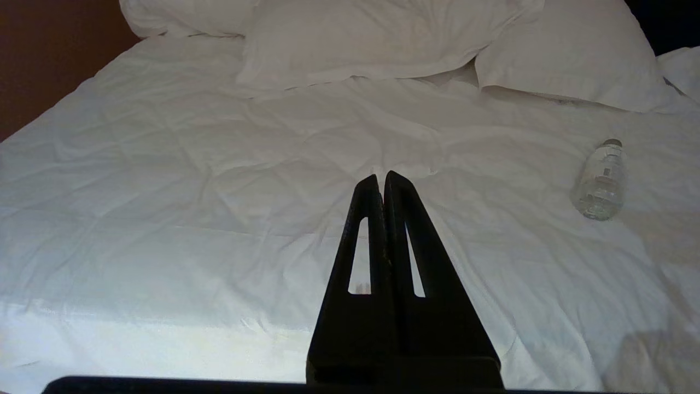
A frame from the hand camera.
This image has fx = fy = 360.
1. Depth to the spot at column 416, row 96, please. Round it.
87 cm.
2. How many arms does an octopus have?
Eight arms
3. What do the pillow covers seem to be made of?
White fabric
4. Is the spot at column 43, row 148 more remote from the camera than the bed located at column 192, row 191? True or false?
True.
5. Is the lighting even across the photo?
No, the front edge of the bedding is brighter while other parts are dimmer and shadowed.
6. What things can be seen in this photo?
A bed, pillows, a clear bottle and a black gripper
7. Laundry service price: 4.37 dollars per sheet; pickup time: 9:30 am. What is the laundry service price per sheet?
The laundry service price is 4.37 dollars per sheet.
